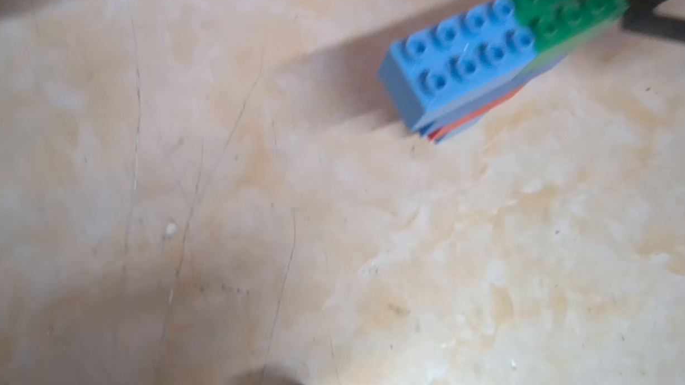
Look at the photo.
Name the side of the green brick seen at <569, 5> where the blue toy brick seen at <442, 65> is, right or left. left
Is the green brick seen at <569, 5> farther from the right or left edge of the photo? left
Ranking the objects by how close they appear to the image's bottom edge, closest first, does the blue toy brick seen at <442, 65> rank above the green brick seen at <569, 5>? yes
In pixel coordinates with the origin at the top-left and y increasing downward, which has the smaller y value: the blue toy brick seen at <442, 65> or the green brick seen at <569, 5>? the green brick
